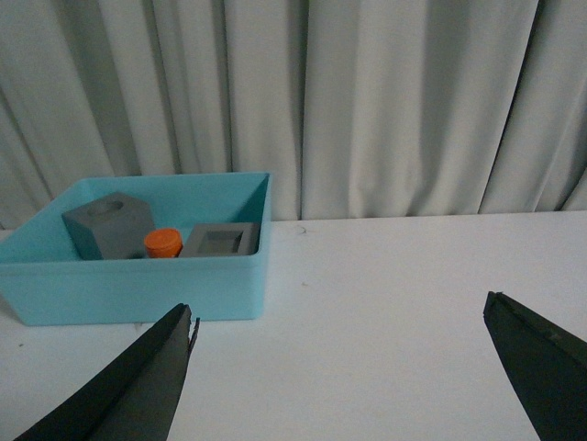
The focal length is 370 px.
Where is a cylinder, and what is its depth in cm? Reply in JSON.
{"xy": [161, 243], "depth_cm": 45.2}
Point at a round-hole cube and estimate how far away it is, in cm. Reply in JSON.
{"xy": [108, 223], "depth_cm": 49.8}
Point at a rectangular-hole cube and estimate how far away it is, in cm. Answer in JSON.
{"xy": [219, 240], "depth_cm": 46.8}
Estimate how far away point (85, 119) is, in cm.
54.5
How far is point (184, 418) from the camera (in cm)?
34.4
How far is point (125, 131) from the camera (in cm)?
57.0
